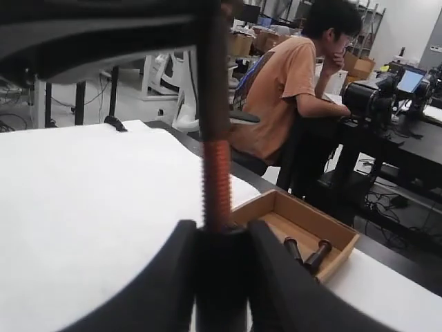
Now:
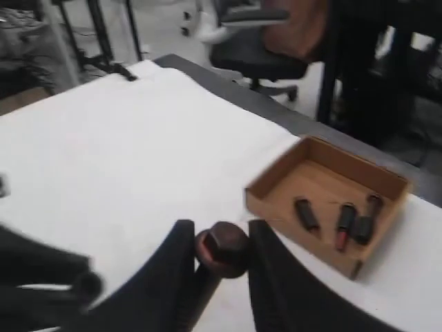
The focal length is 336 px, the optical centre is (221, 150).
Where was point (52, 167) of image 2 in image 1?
[40, 178]
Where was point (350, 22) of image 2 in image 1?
[306, 136]
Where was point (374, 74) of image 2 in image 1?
[322, 184]
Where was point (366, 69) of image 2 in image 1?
[315, 179]
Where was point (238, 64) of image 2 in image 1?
hidden
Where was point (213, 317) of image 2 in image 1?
hidden
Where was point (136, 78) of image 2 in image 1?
[126, 130]
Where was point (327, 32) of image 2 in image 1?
[287, 141]
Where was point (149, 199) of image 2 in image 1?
[131, 216]
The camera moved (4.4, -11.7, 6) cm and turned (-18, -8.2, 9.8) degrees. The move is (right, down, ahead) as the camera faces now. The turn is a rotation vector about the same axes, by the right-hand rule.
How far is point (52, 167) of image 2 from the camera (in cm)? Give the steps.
Same point in image 1: (40, 178)
Lens distortion: small
Without the rotation = (40, 178) rotated by (18, 8.2, -9.8) degrees = (95, 98)
Shift in y = 98 − 167 = -69 px
Pixels from centre = 98 − 150 = -52 px
Depth = (focal length × move down − pixels from centre × move ahead) / shift = (336 × (-11.7) − (-52) × 6) / (-69) = (-3931.2 − (-312)) / (-69) = -3619.2 / (-69) = 52.5 cm
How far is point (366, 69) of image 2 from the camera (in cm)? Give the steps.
Same point in image 1: (315, 179)
Lens distortion: small
Without the rotation = (315, 179) rotated by (18, 8.2, -9.8) degrees = (368, 48)
Shift in y = 48 − 69 = -21 px
Pixels from centre = 48 − 150 = -102 px
Depth = (focal length × move down − pixels from centre × move ahead) / shift = (336 × (-11.7) − (-102) × 6) / (-21) = (-3931.2 − (-612)) / (-21) = -3319.2 / (-21) = 158.1 cm
